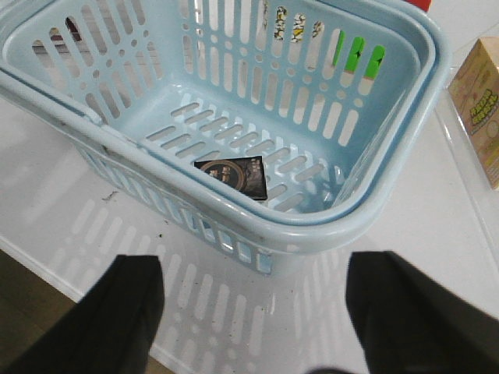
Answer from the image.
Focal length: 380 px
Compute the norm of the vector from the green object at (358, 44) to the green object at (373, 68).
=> Best guess: 0.03 meters.
